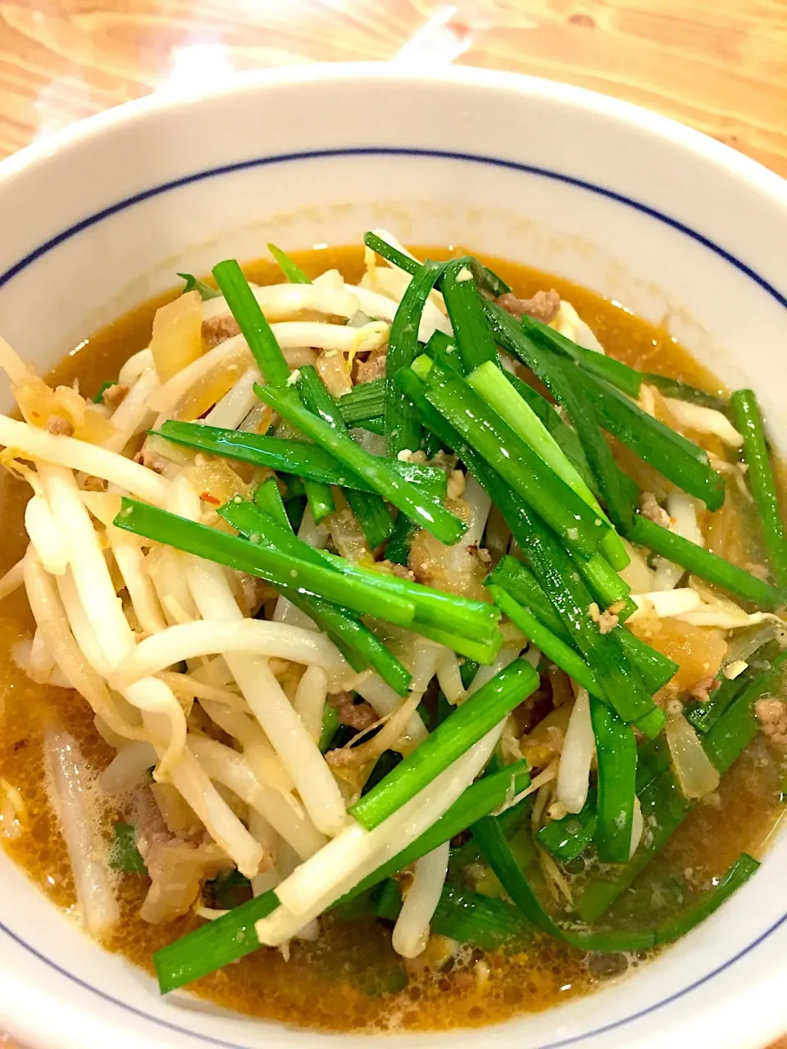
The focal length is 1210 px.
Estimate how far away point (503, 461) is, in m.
0.185
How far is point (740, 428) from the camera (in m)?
0.231
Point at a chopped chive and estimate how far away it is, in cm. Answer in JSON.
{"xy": [244, 917], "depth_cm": 17.4}
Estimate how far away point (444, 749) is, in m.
0.174
